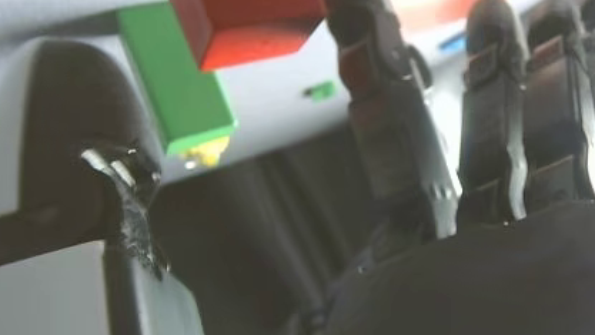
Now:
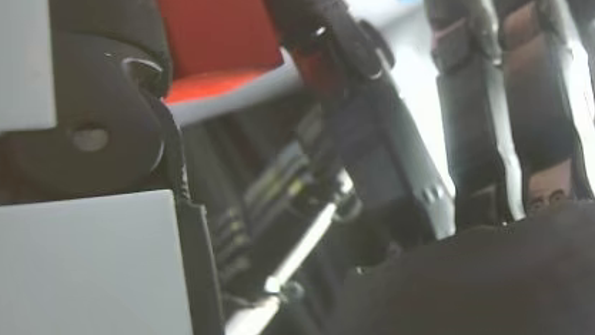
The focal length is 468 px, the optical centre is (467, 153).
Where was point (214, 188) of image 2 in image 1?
[266, 221]
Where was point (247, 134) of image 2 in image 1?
[297, 171]
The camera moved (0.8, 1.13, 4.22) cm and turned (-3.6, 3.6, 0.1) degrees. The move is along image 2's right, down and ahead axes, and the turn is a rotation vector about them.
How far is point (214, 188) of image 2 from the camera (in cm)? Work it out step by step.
In image 1: (266, 221)
Lens distortion: small
With the camera's turn undone = (266, 221) rotated by (3.6, -3.6, -0.1) degrees = (232, 193)
Disparity in x = 232 − 214 = 18 px
Pixels from centre = 232 − 467 = -235 px
Depth = (focal length × move right − pixels from centre × move ahead) ÷ disparity = (468 × 0.8 − (-235) × 4.22) ÷ 18 = (374.4 − (-991.7)) ÷ 18 = 1366.1 ÷ 18 = 75.9 cm
